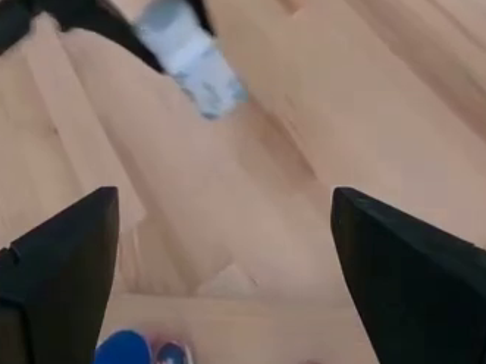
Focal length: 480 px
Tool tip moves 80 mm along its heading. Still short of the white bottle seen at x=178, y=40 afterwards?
yes
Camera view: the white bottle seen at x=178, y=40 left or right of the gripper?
left
